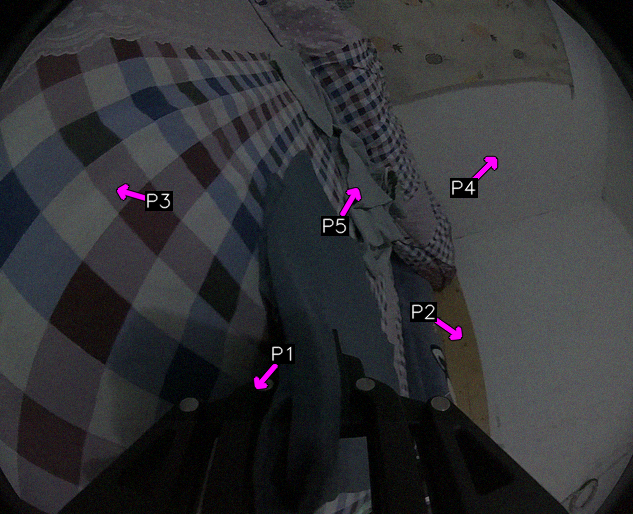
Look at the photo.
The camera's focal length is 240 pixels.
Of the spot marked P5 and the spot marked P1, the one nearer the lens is the spot marked P1.
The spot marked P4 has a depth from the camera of 104 cm.
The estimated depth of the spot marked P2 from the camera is 111 cm.
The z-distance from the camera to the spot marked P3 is 7 cm.
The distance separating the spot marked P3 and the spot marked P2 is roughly 141 cm.
